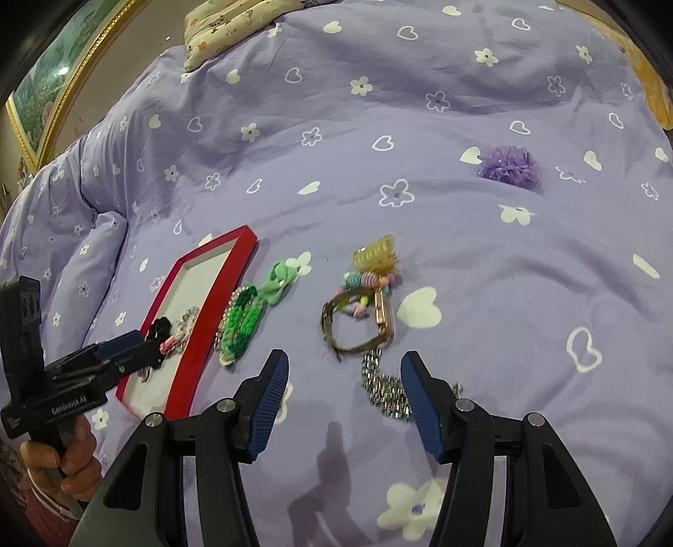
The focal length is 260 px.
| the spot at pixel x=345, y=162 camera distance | 0.371 m. |
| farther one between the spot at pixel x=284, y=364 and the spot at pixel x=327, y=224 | The spot at pixel x=327, y=224. |
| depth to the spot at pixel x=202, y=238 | 0.457 m. |
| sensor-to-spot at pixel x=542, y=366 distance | 0.128 m. |
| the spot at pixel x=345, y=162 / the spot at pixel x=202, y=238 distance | 0.313 m. |
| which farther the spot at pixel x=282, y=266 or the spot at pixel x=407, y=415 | The spot at pixel x=282, y=266. |
